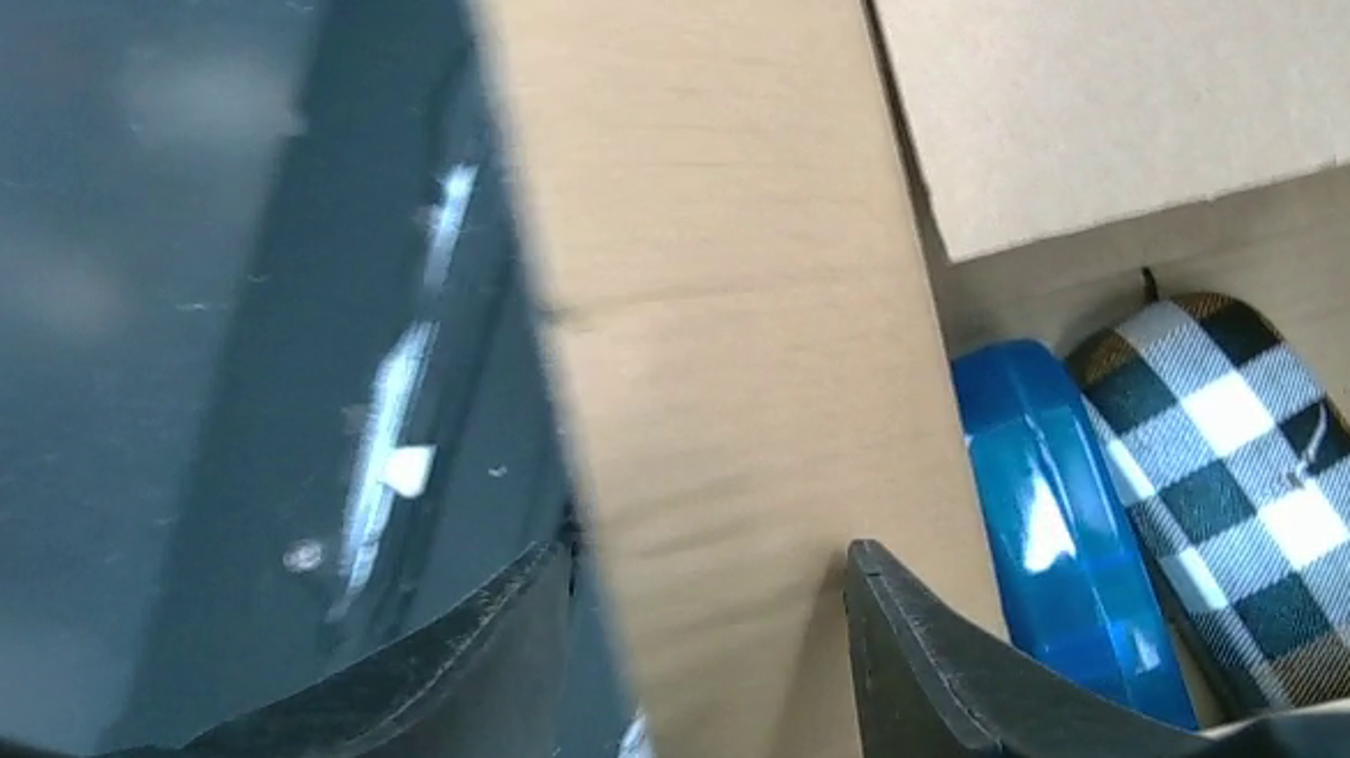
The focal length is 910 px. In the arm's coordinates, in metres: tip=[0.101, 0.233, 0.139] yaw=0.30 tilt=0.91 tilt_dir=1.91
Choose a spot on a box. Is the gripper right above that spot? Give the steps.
Box: pixel (749, 335)
Spot straight below the gripper: (706, 564)
Error right in the image ≈ 0.007 m
Error up in the image ≈ 0.037 m
Image right, in the arm's axes = (cos(yaw), sin(yaw)) = (cos(0.30), sin(0.30)) = (0.955, 0.296)
Image up, in the arm's axes = (-sin(yaw), cos(yaw)) = (-0.296, 0.955)
Move = error right × image right + error up × image up = 0.007 × (0.955, 0.296) + 0.037 × (-0.296, 0.955) = (-0.004, 0.037) m
New position = tip + move = (0.101, 0.233) + (-0.004, 0.037) = (0.097, 0.270) m
Distance to move = √((-0.004)² + 0.037²) = 0.037 m
Lined up (within 0.02 m)? 0.037 ≥ 0.02, so no
